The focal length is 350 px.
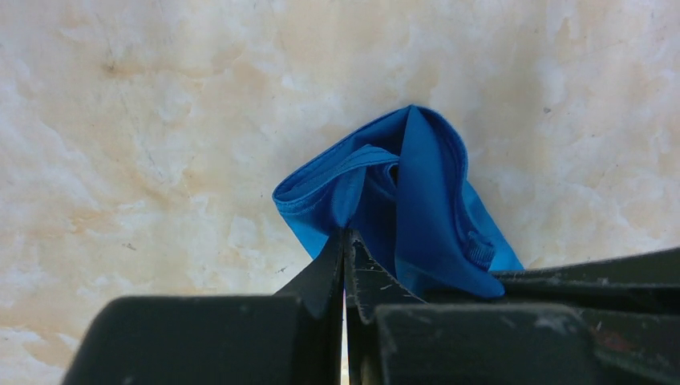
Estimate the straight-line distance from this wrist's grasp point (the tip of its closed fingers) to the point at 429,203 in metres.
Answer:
0.040

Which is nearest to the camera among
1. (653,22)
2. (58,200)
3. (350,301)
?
(350,301)

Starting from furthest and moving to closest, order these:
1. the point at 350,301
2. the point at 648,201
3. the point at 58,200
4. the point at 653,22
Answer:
the point at 648,201
the point at 653,22
the point at 58,200
the point at 350,301

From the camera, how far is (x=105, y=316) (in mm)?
33

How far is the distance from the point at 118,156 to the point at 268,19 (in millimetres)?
94

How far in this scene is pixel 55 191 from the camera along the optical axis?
15.9 cm

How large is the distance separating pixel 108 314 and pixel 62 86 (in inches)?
6.57

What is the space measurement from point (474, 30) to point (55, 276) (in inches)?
9.37

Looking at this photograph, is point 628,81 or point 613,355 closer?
point 613,355

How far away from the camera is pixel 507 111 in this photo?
0.594ft

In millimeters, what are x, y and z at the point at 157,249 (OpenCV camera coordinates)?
(-93, 28, 171)

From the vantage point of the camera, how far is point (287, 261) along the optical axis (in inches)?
7.11

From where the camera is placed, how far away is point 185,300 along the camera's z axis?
34mm

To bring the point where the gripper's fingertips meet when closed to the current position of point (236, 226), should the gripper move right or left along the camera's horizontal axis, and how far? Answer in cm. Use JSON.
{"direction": "left", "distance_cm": 5.5}

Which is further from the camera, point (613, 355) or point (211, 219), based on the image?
point (211, 219)

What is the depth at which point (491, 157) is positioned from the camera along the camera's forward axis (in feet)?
0.606

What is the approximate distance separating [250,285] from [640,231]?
0.756 ft

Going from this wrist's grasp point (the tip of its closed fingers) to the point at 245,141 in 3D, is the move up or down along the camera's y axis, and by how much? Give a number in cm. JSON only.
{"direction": "up", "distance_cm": 4.4}

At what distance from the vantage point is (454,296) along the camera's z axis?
123 millimetres

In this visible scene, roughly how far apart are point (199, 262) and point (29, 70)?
0.112 metres

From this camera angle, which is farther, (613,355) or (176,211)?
(176,211)

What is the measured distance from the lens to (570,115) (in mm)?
186

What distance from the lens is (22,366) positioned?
0.172 m

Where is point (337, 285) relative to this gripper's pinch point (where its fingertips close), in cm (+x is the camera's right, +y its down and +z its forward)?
(-0.2, 0.4, -6.1)

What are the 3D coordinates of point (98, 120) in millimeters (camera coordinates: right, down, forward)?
(-113, -33, 156)

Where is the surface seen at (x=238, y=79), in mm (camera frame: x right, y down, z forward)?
(-50, -52, 161)

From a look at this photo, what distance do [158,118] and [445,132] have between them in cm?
13.5
